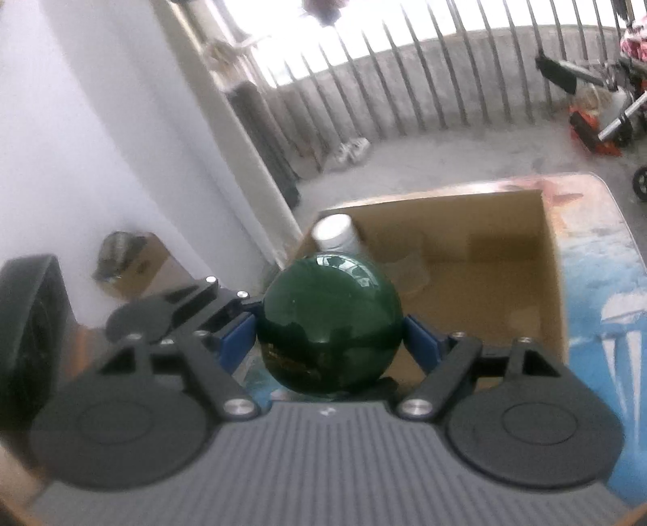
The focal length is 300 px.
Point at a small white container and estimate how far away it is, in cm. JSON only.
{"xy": [333, 234], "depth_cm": 40.7}
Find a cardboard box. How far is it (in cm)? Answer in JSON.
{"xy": [490, 256], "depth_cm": 37.7}
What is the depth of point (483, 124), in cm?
163.1
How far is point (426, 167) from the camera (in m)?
1.55
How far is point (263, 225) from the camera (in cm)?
122.5
